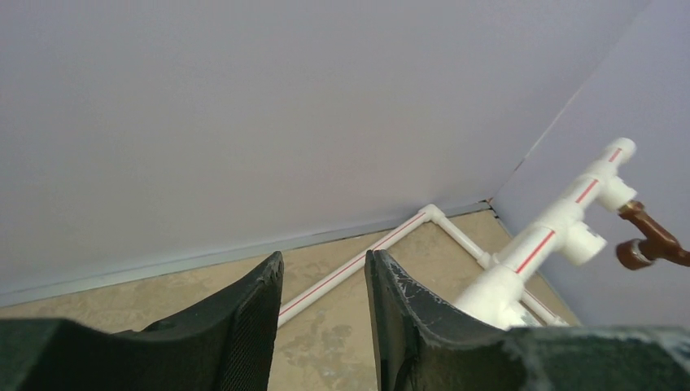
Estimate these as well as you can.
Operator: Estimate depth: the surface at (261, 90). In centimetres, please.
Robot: about 42.7 cm
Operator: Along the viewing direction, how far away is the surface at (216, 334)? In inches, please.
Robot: about 2.7 in
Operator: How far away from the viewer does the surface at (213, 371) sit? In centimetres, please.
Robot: about 6.5 cm
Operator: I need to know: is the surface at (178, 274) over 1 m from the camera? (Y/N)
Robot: N
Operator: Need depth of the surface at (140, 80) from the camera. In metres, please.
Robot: about 0.362 m
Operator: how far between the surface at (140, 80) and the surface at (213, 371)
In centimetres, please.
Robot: about 38.8 cm
